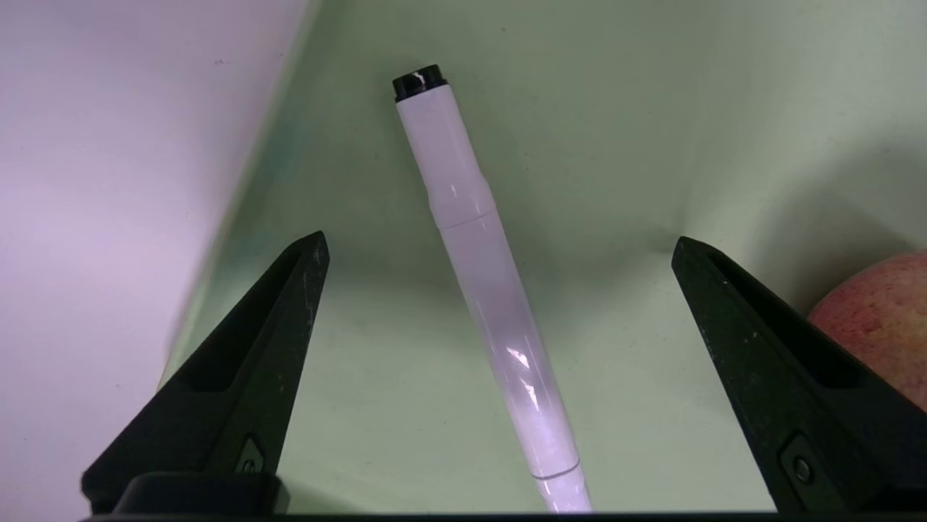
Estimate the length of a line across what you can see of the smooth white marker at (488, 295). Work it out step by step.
Actual size ≈ 1.6 cm
Edge pixels: (467, 304), (521, 283)
Size in pixels = sqrt((521 - 467)^2 + (304 - 283)^2) = 58 px
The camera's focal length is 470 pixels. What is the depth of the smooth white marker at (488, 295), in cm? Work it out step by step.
Distance = focal length * actual size / size in pixels = 470 * 1.6 / 58 = 13.0 cm
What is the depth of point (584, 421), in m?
0.147
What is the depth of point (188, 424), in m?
0.068
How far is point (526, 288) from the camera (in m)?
0.133
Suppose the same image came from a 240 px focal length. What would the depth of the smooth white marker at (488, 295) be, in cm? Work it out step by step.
Distance = focal length * actual size / size in pixels = 240 * 1.6 / 58 = 6.6 cm
